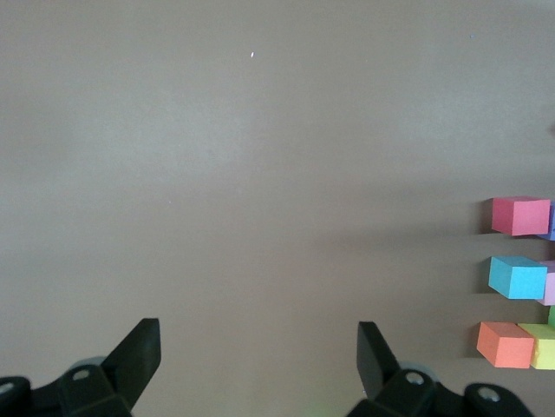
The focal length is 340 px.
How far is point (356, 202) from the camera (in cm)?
62.4
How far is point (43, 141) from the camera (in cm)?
62.4
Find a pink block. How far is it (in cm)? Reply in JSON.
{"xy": [519, 216], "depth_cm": 55.9}
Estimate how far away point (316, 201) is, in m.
0.63
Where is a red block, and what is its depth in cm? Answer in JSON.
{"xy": [506, 345], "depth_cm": 59.8}
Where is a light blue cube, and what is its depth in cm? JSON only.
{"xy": [517, 277], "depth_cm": 57.5}
